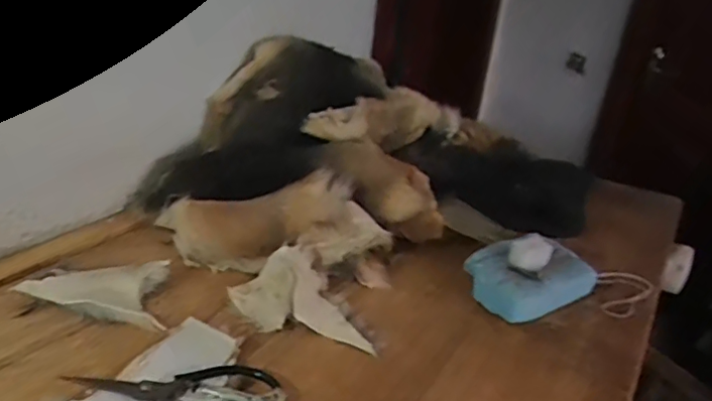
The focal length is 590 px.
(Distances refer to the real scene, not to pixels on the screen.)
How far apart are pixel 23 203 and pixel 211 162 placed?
271 mm

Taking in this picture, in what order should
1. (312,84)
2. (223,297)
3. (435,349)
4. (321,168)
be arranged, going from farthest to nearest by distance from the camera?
1. (312,84)
2. (321,168)
3. (223,297)
4. (435,349)

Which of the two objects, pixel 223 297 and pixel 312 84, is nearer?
pixel 223 297

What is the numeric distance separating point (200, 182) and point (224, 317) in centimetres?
25.6

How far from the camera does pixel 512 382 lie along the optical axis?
26.00 inches

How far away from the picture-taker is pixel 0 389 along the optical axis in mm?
598

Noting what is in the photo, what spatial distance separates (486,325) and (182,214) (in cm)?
45.5

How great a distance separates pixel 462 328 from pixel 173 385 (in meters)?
0.348

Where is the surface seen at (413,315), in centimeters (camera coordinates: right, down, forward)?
(7.5, 14.9, 76.0)

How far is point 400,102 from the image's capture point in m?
0.975

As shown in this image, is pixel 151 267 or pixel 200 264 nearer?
pixel 151 267

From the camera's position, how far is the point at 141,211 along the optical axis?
92.8cm

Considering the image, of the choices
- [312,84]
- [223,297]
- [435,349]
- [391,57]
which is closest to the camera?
[435,349]

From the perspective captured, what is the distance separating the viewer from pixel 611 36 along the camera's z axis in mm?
2021

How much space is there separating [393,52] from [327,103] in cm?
48.6

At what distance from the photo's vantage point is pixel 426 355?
695 millimetres

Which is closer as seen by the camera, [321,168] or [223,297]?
[223,297]

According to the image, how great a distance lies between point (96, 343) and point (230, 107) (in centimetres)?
48.6

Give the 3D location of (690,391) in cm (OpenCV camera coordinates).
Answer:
(73.1, 41.8, 129.0)

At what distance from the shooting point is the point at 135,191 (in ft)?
3.143

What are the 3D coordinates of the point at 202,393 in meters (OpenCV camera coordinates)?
(-0.156, 0.196, 0.599)

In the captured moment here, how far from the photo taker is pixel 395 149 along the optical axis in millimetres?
989

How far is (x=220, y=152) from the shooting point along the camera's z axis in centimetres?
96.6
